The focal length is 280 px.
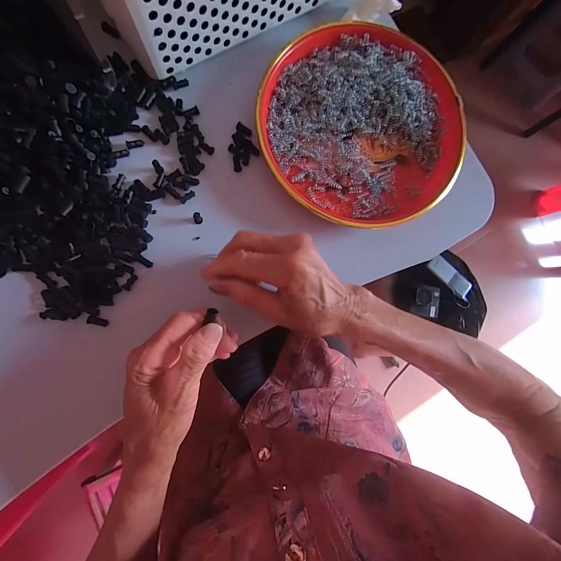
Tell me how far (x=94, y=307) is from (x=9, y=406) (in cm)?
10.9

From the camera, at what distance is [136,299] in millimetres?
275

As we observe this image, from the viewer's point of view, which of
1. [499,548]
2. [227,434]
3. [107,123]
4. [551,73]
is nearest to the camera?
[499,548]

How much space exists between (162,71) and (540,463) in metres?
0.492

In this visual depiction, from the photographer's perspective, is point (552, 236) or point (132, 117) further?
point (552, 236)

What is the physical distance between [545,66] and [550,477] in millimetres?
1685

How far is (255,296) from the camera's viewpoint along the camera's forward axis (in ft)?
0.715

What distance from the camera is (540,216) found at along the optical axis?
127.3 cm

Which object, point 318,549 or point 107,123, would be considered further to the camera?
point 107,123

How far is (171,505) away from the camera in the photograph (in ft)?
1.098

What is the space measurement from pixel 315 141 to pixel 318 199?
0.063m

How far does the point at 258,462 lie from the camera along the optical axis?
31.3 centimetres

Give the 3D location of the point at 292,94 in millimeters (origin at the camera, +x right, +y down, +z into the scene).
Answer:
(13, -199, 300)

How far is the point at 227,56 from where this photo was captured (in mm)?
308

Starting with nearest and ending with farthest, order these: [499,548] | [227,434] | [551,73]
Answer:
1. [499,548]
2. [227,434]
3. [551,73]

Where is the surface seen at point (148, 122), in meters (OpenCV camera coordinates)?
(-0.136, -0.162, 0.289)

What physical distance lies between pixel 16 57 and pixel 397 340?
41.5cm

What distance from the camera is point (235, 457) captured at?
0.337 meters

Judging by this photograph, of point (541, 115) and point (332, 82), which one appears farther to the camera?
point (541, 115)

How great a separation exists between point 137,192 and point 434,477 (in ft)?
1.212

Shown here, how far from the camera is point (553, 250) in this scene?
133.0 cm

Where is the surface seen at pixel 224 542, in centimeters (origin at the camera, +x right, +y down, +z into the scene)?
(-4.3, 20.2, 21.6)

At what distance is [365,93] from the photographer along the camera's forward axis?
30.4 cm
